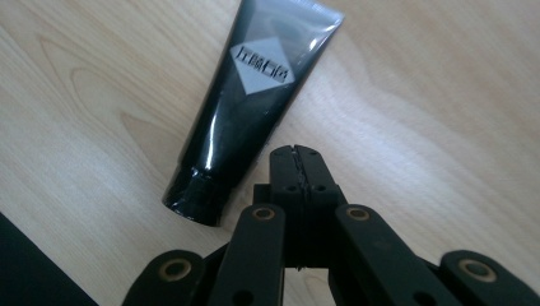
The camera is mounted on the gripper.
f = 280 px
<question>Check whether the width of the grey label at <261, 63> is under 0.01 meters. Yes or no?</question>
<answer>no</answer>
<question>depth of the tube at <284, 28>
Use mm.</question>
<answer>The tube at <284, 28> sits about 160 millimeters away.</answer>
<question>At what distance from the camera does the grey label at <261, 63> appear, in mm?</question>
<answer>Somewhere near 153 millimeters.</answer>
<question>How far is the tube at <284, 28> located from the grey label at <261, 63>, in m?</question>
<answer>My estimate is 0.027 meters.</answer>
